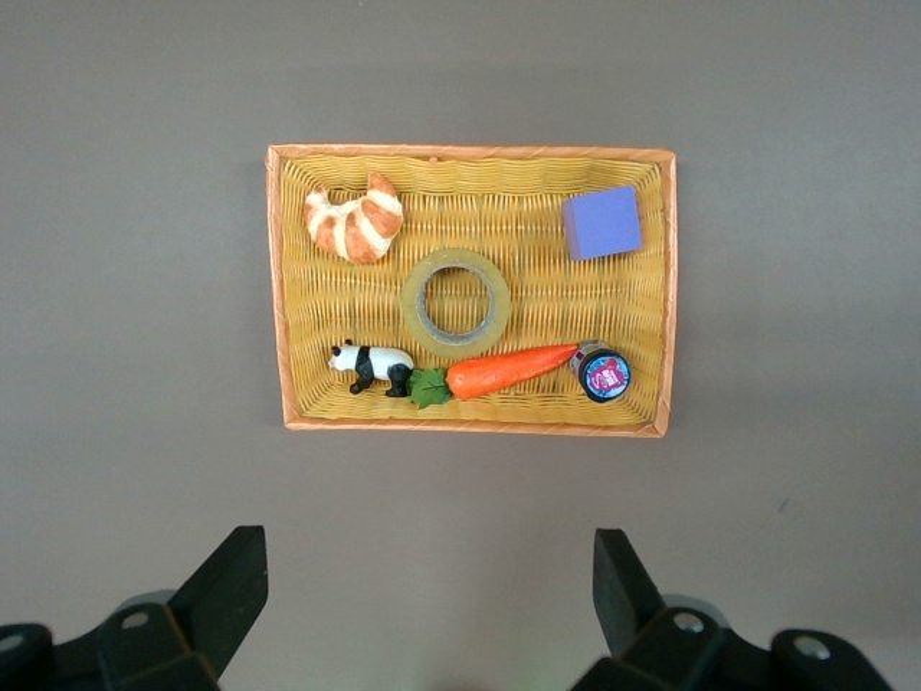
Input: Does the tape fit in 20 centimeters of space side to side? (Y/N)
Output: Y
Input: Would you mind estimating how wide the basket is?
Output: That'd be about 27.9 centimeters.
Input: How far are the tape near [446, 344] and the basket near [487, 200] from each other?
Output: Close to 16.1 centimeters.
